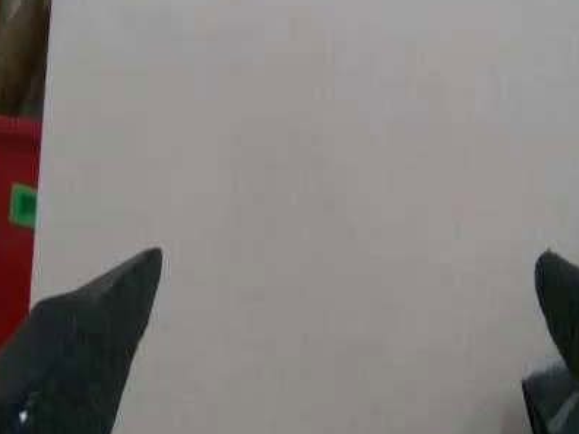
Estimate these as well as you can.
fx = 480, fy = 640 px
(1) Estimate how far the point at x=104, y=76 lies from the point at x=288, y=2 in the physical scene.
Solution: 18.2 cm
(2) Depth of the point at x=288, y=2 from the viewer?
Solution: 44.0 cm
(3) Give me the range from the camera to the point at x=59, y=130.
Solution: 47.1 cm
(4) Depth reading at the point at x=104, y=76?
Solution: 46.4 cm
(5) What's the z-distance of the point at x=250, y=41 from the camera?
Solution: 44.5 cm
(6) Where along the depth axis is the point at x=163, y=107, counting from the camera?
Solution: 45.7 cm
